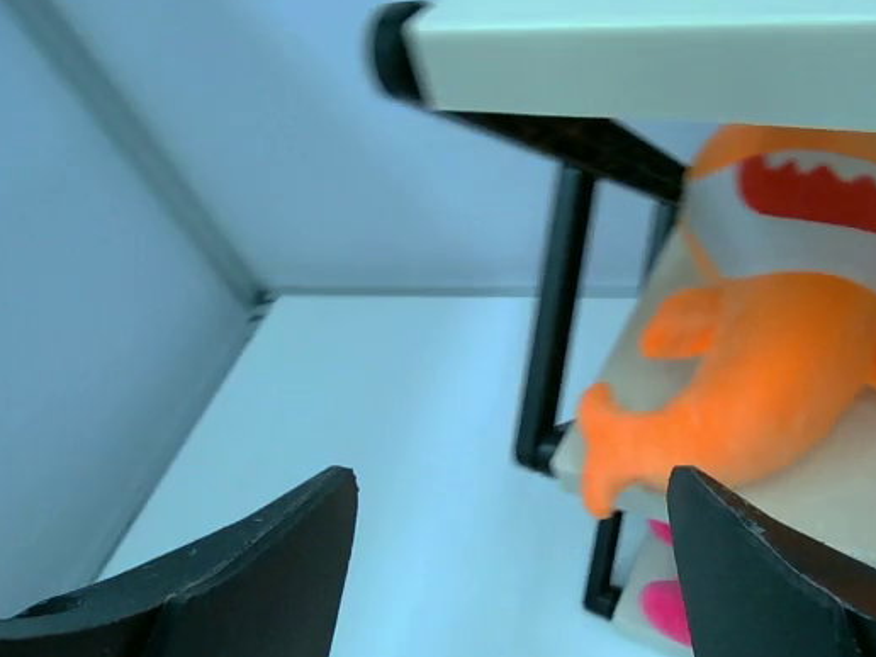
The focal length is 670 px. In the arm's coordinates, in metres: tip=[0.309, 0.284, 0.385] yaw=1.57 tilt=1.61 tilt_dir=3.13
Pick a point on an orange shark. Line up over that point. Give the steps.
Orange shark: pixel (812, 226)
Spot straight below the gripper: below the image
Offset right in the image ≈ 0.111 m
Offset up in the image ≈ 0.148 m
Image right, in the arm's axes = (cos(yaw), sin(yaw)) = (cos(1.57), sin(1.57)) = (0.001, 1.000)
Image up, in the arm's axes = (-sin(yaw), cos(yaw)) = (-1.000, 0.001)
Move = offset right × image right + offset up × image up = 0.111 × (0.001, 1.000) + 0.148 × (-1.000, 0.001) = (-0.148, 0.111) m
Goal = tip + move = (0.309, 0.284) + (-0.148, 0.111) = (0.161, 0.395) m
Length of the move = √((-0.148)² + 0.111²) = 0.185 m
Lined up before the move (within 0.02 m)? 0.185 ≥ 0.02, so no
